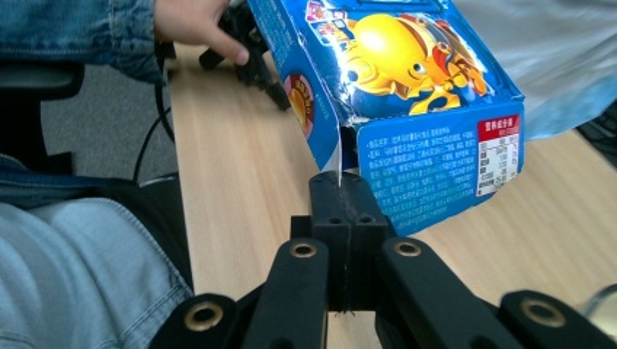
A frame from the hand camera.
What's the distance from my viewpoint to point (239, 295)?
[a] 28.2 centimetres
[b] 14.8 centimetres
[a]
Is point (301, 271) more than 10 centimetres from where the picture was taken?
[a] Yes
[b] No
[b]
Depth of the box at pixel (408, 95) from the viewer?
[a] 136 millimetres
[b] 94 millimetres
[a]
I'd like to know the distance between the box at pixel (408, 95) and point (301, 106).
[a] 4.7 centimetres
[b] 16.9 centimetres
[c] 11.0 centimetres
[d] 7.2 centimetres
[a]
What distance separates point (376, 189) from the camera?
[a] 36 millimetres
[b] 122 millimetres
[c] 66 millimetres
[b]
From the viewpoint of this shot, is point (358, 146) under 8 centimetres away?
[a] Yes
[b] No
[b]
